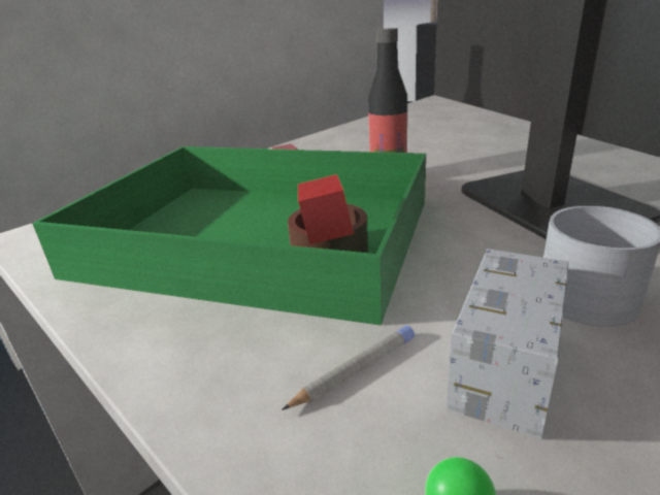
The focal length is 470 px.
**What is the depth value of the block at [324, 209]? (in cm) Number only.**
46.5

**So how far away from us is the point at [10, 175] in this picture? (in cm) Number only.**
87.4

**Tell me the distance between the box at [508, 341] and the block at [324, 209]. (in cm) Number only.**
22.4

**Determine whether the mug at [603, 270] is positioned at a distance of less than 20 centimeters from the camera. (yes/no)**
no

**In this picture, how far from the camera is the point at [377, 142]? (in cm) Number only.**
72.7

